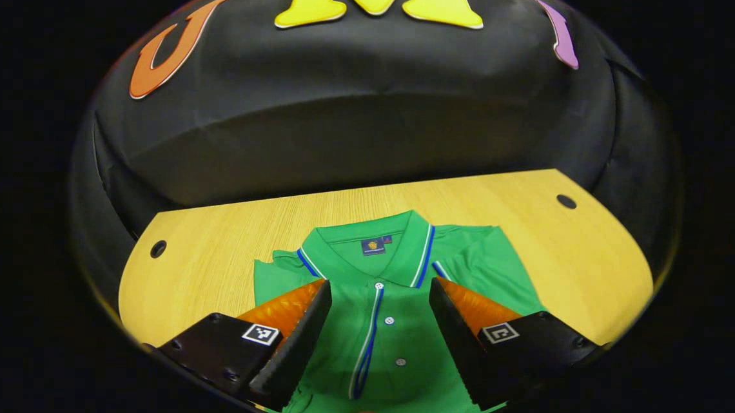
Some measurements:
Q: Can you tell me which is farther away, the surface at <421, 111> or the surface at <351, 250>?
A: the surface at <421, 111>
Q: Please report the distance between the lens and the surface at <345, 256>.
A: 232 mm
Q: How far is the surface at <287, 299> from where the picture was taken?
A: 110 mm
Q: Compute the depth of the surface at <368, 299> in camera coordinates.
A: 184 mm
Q: In this picture, how far from the camera is the surface at <438, 296>?
A: 120 mm
Q: How far does the camera sit from the surface at <460, 185>?
A: 337 mm
Q: How far does the surface at <368, 299> sit from the surface at <460, 185>?
A: 268 mm
